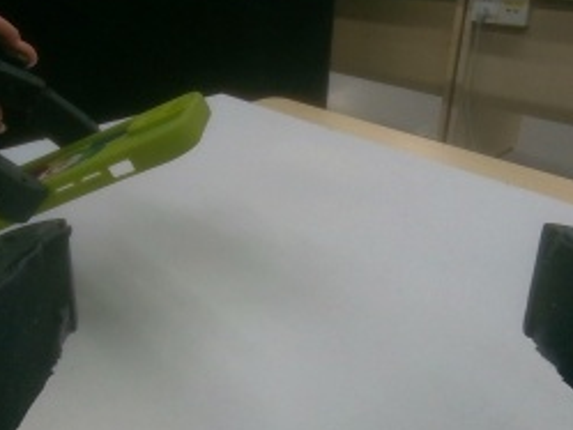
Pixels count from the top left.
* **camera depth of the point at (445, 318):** 11.2 in
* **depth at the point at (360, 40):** 78.2 in
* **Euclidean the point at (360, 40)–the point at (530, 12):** 25.3 in
